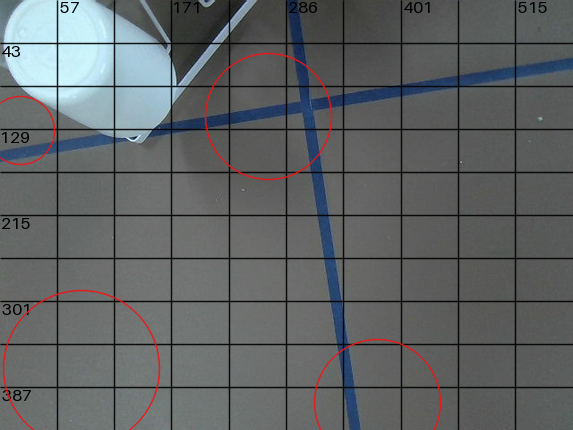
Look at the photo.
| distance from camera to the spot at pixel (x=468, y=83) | 368 mm |
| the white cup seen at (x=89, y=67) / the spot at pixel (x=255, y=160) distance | 185 mm |
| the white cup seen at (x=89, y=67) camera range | 212 mm |
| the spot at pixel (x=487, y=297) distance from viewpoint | 376 mm |
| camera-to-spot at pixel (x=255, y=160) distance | 380 mm |
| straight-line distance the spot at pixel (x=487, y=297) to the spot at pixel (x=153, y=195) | 319 mm |
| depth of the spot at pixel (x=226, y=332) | 389 mm |
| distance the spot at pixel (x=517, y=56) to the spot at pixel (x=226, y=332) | 361 mm |
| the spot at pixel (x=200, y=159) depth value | 383 mm |
